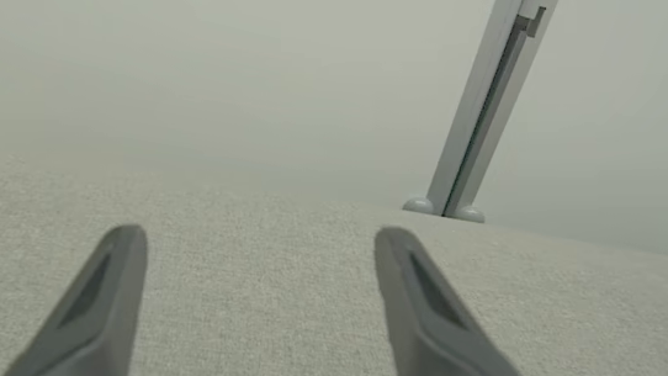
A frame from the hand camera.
> Work out how far pixel 625,361 is from the camera's viewpoint. Give it in centimetres. Roughly is fine. Number only.
36
> Depth to pixel 652,310, please. Give it in centimetres. Roughly is fine. Number only.
43
> I'd like the distance from the camera to pixel 16,301. Give it in centimetres. Roughly is fine. Number only.
29
> In this picture, how far from the camera is pixel 614,0? Give it in centimetres. Roughly is fine. Number only.
71
> How distant is pixel 566,176 from pixel 614,0? Give it in centimetres. Roughly is fine. Number only.
22
> Quick one: depth of pixel 268,120? Give it in centimetres. Roughly is fine. Number only.
75
> So how far away from us is pixel 667,134 in this picture? Give it in centimetres. Roughly is fine. Number only.
79
